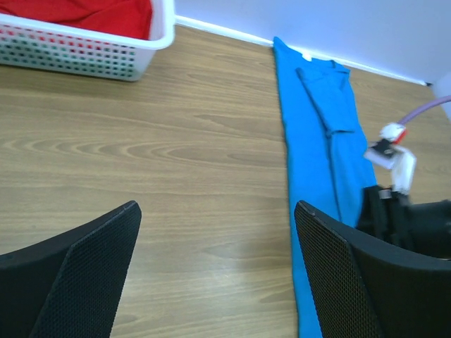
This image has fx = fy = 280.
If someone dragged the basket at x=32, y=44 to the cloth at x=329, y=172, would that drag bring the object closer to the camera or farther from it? farther
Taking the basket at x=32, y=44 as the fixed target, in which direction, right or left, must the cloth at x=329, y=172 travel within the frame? left
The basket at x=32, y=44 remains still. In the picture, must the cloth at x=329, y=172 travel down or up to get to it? up
